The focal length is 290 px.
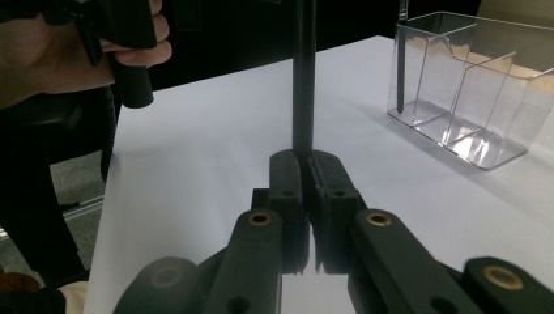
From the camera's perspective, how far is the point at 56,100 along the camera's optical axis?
364mm

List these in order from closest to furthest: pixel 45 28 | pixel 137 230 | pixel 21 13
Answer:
pixel 21 13
pixel 45 28
pixel 137 230

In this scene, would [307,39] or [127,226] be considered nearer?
[307,39]

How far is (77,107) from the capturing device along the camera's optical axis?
37.3 cm

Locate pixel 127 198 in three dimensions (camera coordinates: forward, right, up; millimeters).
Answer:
(275, -145, -41)

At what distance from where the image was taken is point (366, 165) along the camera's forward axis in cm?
26.8

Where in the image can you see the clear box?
(471,84)

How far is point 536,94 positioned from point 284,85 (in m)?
0.296

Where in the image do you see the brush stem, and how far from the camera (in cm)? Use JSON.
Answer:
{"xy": [303, 79], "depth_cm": 8.0}

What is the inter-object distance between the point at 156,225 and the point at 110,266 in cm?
4.4

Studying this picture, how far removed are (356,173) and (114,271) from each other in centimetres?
21.4

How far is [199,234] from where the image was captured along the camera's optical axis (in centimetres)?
22.9

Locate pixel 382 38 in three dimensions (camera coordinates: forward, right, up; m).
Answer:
(0.550, 0.206, 0.229)

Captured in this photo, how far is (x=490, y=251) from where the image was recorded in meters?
0.187

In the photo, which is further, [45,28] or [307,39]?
[45,28]

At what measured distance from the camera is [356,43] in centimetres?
54.1

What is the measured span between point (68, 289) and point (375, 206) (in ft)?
1.112

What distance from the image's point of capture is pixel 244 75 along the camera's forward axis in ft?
1.594

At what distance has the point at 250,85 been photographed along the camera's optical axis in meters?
0.450
